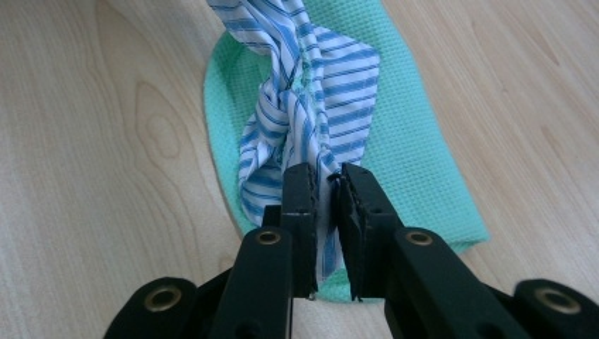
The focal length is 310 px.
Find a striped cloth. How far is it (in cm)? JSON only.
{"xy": [308, 123], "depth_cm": 9.0}
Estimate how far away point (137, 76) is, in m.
0.157
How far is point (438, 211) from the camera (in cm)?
15.0
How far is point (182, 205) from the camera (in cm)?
14.2
